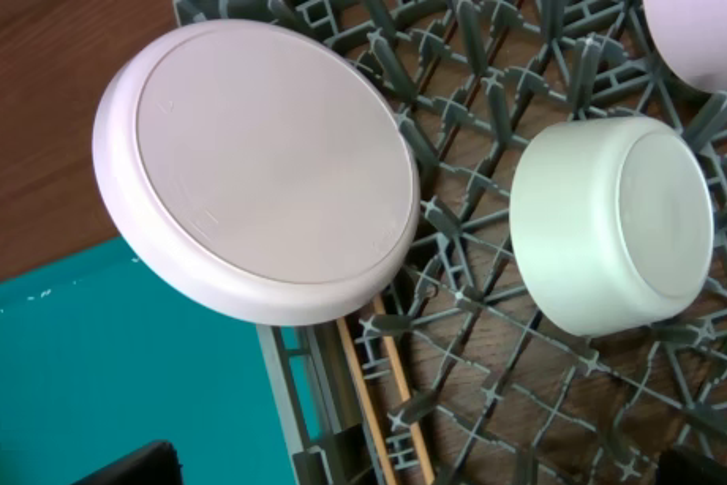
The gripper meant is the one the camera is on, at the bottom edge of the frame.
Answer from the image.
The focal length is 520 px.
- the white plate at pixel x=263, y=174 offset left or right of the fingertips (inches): left by 3
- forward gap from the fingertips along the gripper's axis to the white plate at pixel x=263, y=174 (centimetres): 19
